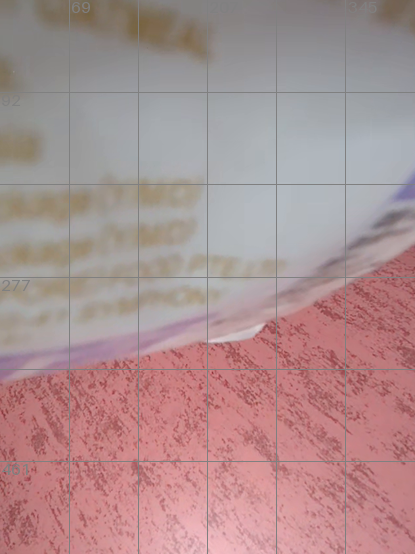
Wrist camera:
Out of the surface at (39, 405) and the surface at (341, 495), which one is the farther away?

The surface at (39, 405).

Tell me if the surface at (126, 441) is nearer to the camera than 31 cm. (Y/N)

N.

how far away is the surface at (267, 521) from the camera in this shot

53.8 cm.

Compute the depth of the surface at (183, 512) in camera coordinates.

57.9 cm.

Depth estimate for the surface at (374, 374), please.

55.6 cm.

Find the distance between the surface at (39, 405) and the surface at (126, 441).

17.6 cm.

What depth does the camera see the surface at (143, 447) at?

63.2 cm.

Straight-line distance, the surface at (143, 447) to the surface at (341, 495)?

25.1 cm.

